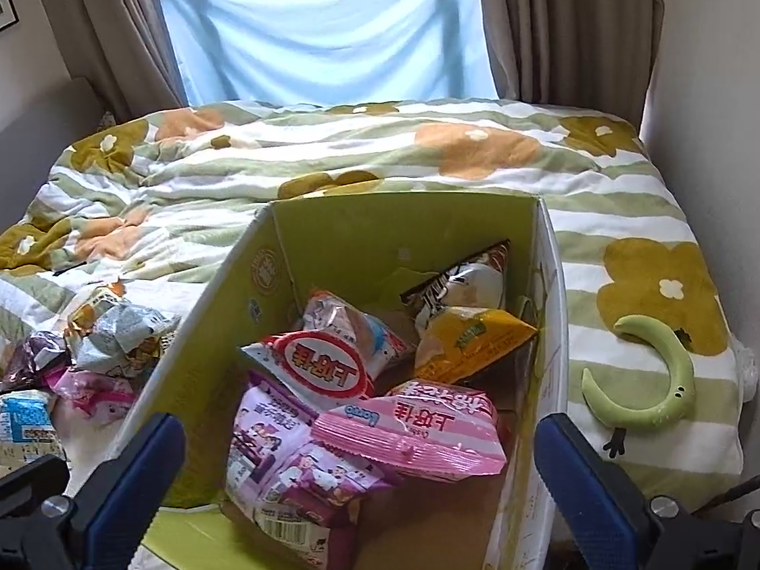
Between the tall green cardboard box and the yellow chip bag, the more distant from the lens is the tall green cardboard box.
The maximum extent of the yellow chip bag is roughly 7.2 cm.
